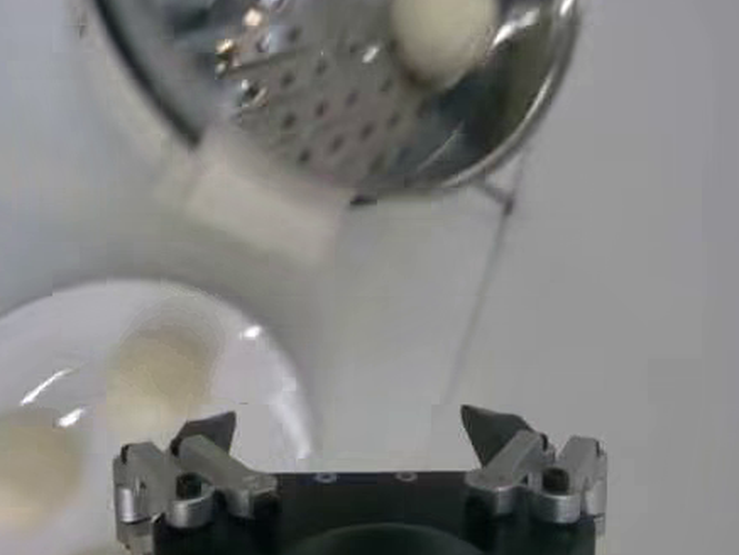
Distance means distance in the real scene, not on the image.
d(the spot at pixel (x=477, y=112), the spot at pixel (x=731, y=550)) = 88 cm
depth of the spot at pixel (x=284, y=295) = 50 cm
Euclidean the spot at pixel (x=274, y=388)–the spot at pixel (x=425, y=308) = 19 cm
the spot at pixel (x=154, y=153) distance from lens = 43 cm
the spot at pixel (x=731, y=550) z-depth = 88 cm
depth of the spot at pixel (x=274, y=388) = 48 cm
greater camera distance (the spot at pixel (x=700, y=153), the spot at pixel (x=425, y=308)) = the spot at pixel (x=700, y=153)
